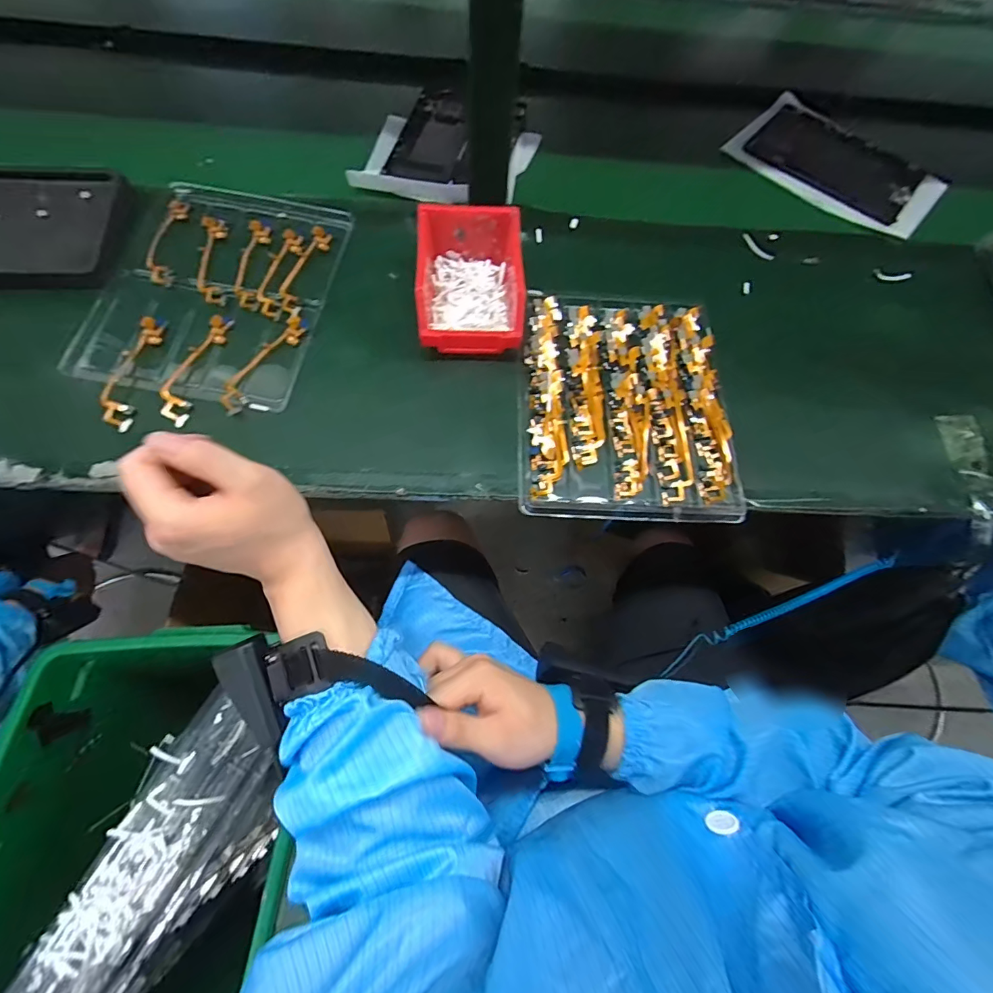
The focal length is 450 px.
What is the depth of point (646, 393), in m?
0.472
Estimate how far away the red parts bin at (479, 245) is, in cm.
48.0
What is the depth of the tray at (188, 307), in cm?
49.1
